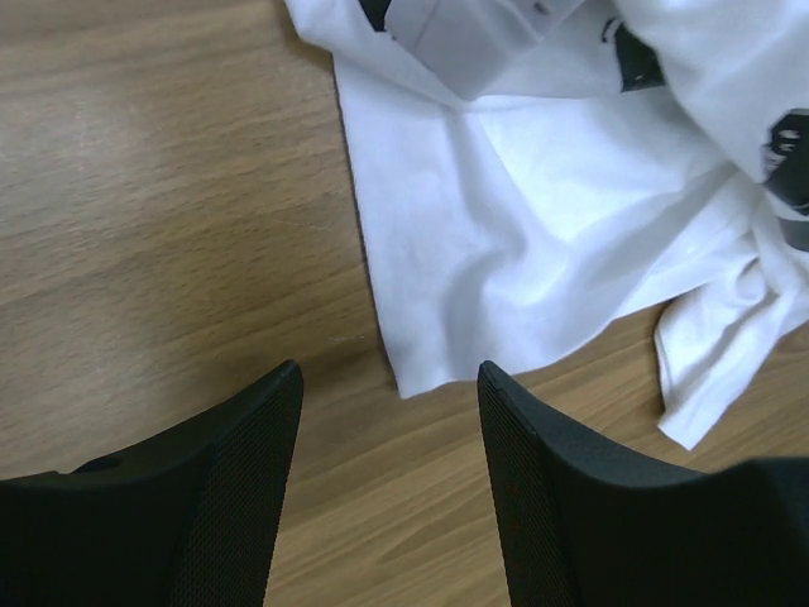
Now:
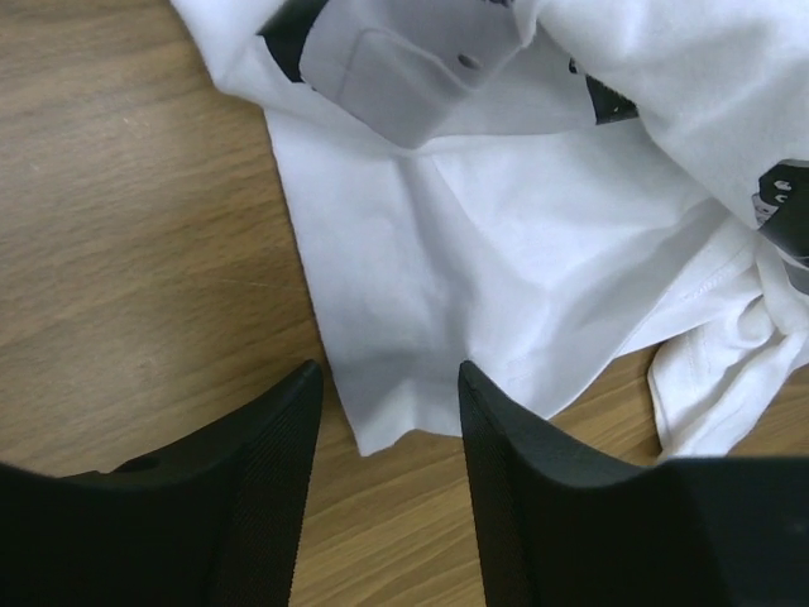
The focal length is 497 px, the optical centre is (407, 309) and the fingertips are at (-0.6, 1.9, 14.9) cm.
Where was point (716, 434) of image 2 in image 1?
[714, 392]
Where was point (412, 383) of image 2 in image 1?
[448, 332]
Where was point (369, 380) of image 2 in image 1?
[410, 324]
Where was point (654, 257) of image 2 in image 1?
[658, 221]
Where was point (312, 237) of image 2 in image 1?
[369, 184]
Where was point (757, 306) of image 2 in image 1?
[753, 268]
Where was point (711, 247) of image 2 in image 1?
[710, 212]
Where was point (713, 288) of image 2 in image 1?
[713, 250]
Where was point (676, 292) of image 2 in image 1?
[678, 254]
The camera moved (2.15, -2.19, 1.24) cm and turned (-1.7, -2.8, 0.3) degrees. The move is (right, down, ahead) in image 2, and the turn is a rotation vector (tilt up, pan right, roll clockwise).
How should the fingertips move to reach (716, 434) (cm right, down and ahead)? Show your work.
In image 1: (714, 392)
Lens distortion: small
Corrected for the turn = (714, 392) rotated by (1.7, 2.8, -0.3) degrees = (748, 378)
Disparity in y = 378 − 434 = -56 px
Pixels from centre = 378 − 309 = 69 px
Depth = (focal length × move down − pixels from centre × move ahead) ÷ disparity = (497 × (-2.19) − 69 × 1.24) ÷ (-56) = (-1088.43 − 85.56) ÷ (-56) = -1173.99 ÷ (-56) = 21.0 cm
Right of the camera ≈ 13.2 cm
Down from the camera ≈ 5.4 cm
Offset = (right, down, depth) − fingertips = (13.2, 5.4, 21.0) − (-0.6, 1.9, 14.9) = (13.8, 3.5, 6.1) cm
Would closing now pinch that exact spot? no
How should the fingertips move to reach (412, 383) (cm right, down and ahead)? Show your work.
In image 1: (448, 332)
Lens distortion: small
Corrected for the turn = (448, 332) rotated by (1.7, 2.8, -0.3) degrees = (473, 317)
Disparity in y = 317 − 383 = -66 px
Pixels from centre = 317 − 309 = 8 px
Depth = (focal length × move down − pixels from centre × move ahead) ÷ disparity = (497 × (-2.19) − 8 × 1.24) ÷ (-66) = (-1088.43 − 9.92) ÷ (-66) = -1098.35 ÷ (-66) = 16.6 cm
Right of the camera = (x − centre x) × depth ÷ focal length = (412 − 407) × 16.6 ÷ 497 = 0.2 cm
Down from the camera = (y − centre y) × depth ÷ focal length = (383 − 309) × 16.6 ÷ 497 = 2.5 cm
Offset = (right, down, depth) − fingertips = (0.2, 2.5, 16.6) − (-0.6, 1.9, 14.9) = (0.8, 0.6, 1.7) cm
Would closing now pinch that exact spot? maybe
